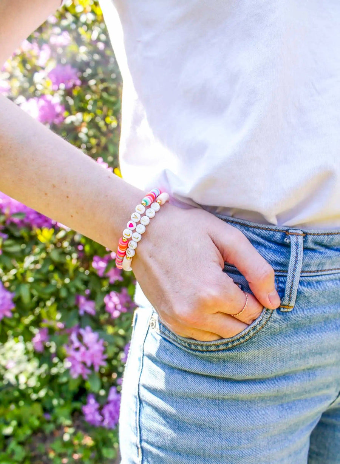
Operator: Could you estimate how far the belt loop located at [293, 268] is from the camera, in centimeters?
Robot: 43.7 centimeters.
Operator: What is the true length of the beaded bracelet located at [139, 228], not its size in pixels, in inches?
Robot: 2.4 inches.
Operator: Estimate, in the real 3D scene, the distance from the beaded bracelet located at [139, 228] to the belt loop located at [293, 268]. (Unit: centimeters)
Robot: 10.7 centimeters.
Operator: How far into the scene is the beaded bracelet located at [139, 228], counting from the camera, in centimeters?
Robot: 43.4 centimeters.
